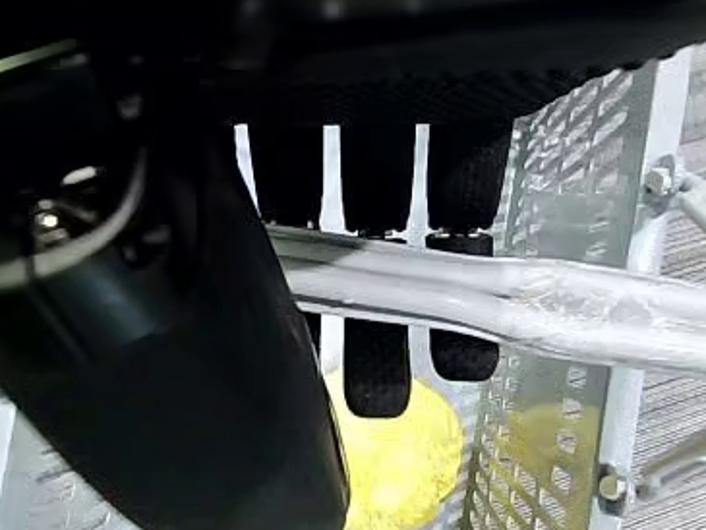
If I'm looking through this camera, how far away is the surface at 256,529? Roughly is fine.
4 inches.
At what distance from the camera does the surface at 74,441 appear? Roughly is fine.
3 inches.
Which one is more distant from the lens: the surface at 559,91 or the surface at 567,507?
The surface at 567,507.
